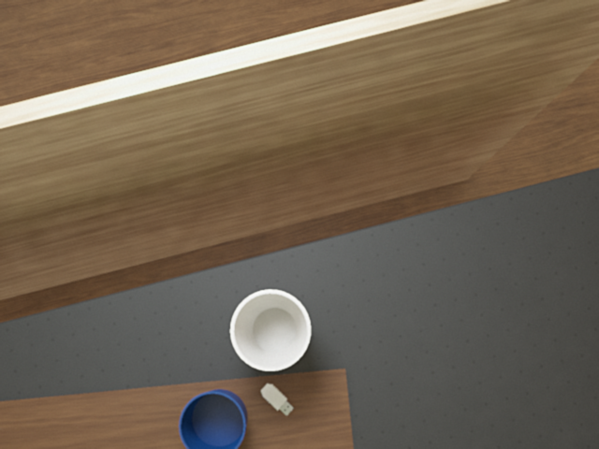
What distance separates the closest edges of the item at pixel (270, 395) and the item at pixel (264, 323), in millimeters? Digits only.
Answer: 32
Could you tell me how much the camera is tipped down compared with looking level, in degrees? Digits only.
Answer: 81
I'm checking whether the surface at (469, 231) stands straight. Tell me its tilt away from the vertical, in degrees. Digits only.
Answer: 90
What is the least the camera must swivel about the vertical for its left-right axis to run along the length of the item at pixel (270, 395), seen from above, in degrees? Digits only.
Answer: 43
